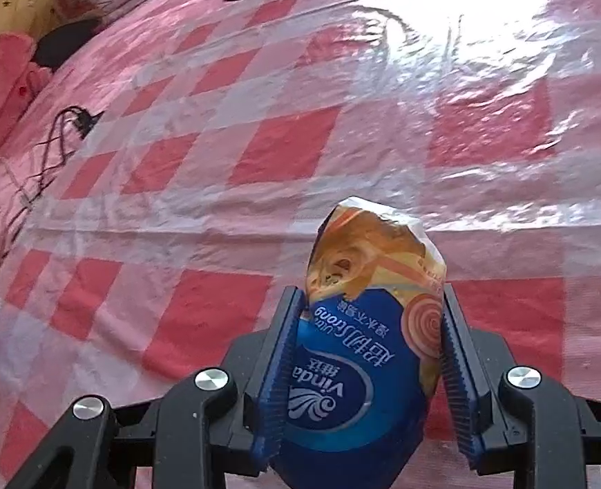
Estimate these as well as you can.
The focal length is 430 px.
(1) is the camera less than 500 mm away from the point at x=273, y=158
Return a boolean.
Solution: true
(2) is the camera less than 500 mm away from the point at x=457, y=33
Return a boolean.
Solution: true
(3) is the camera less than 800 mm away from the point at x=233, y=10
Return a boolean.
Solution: true
